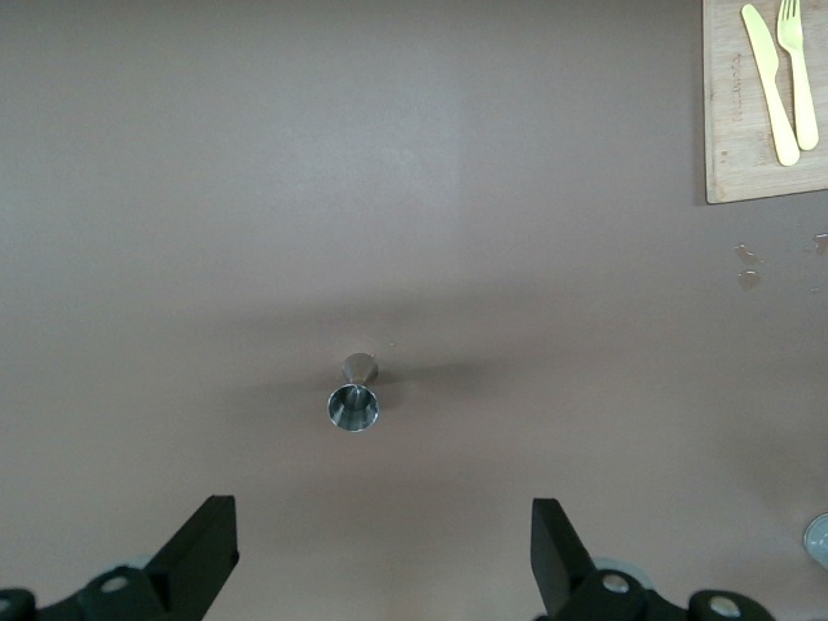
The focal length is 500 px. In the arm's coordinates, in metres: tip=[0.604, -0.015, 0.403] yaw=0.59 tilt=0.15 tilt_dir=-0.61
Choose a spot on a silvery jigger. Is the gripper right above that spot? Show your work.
Silvery jigger: pixel (353, 397)
Spot straight below the gripper: (388, 290)
Error right in the image ~ -0.036 m
Error up in the image ~ -0.086 m
Image right, in the arm's axes = (cos(yaw), sin(yaw)) = (cos(0.59), sin(0.59)) = (0.831, 0.556)
Image up, in the arm's axes = (-sin(yaw), cos(yaw)) = (-0.556, 0.831)
Move = error right * image right + error up * image up = -0.036 * (0.831, 0.556) + (-0.086) * (-0.556, 0.831) = (0.018, -0.091) m
New position = tip + move = (0.604, -0.015) + (0.018, -0.091) = (0.622, -0.106) m
Distance to move = sqrt(0.018**2 + (-0.091)**2) = 0.093 m
Lined up (within 0.02 m)? 0.093 >= 0.02, so no
